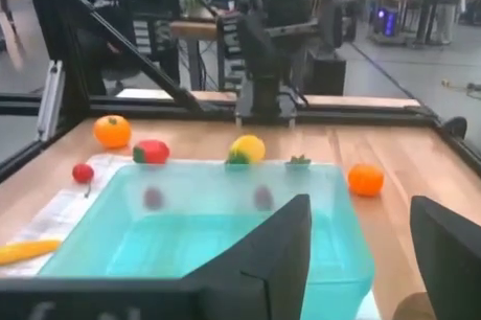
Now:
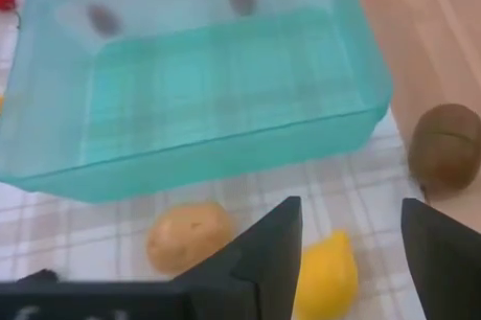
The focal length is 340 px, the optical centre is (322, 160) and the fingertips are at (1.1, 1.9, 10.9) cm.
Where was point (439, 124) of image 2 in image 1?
[415, 308]
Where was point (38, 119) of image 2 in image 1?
[77, 259]
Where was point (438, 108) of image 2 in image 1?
[414, 295]
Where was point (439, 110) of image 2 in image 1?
[414, 297]
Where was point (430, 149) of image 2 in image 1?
out of view
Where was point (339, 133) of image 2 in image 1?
[329, 303]
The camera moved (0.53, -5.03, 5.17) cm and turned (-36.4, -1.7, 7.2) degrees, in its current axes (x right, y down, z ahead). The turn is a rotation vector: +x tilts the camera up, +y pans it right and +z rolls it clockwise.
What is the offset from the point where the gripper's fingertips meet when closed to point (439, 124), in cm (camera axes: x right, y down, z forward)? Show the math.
Same point in image 1: (415, 308)
Lens distortion: small
Corrected for the turn = (415, 308) rotated by (36.4, 1.7, -7.2) degrees = (425, 70)
Parallax in y = 70 - 124 = -54 px
Pixels from centre = 70 - 160 = -90 px
Depth = (focal length * move down - pixels from centre * move ahead) / parallax = (340 * (-5.03) - (-90) * 5.17) / (-54) = (-1710.2 - (-465.3)) / (-54) = -1244.9 / (-54) = 23.1 cm
Right of the camera = (x - centre x) * depth / focal length = (439 - 322) * 23.1 / 340 = 7.9 cm
Down from the camera = (y - centre y) * depth / focal length = (124 - 160) * 23.1 / 340 = -2.4 cm
From the fingertips = (right, down, depth) - fingertips = (7.9, -2.4, 23.1) - (1.1, 1.9, 10.9) = (6.8, -4.3, 12.2) cm
Would closing now pinch that exact spot? no
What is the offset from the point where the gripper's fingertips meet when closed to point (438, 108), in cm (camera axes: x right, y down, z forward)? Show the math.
Same point in image 1: (414, 295)
Lens distortion: small
Corrected for the turn = (414, 295) rotated by (36.4, 1.7, -7.2) degrees = (424, 58)
Parallax in y = 58 - 108 = -50 px
Pixels from centre = 58 - 160 = -102 px
Depth = (focal length * move down - pixels from centre * move ahead) / parallax = (340 * (-5.03) - (-102) * 5.17) / (-50) = (-1710.2 - (-527.34)) / (-50) = -1182.86 / (-50) = 23.7 cm
Right of the camera = (x - centre x) * depth / focal length = (438 - 322) * 23.7 / 340 = 8.1 cm
Down from the camera = (y - centre y) * depth / focal length = (108 - 160) * 23.7 / 340 = -3.6 cm
From the fingertips = (right, down, depth) - fingertips = (8.1, -3.6, 23.7) - (1.1, 1.9, 10.9) = (7.0, -5.5, 12.8) cm
Would closing now pinch that exact spot? no
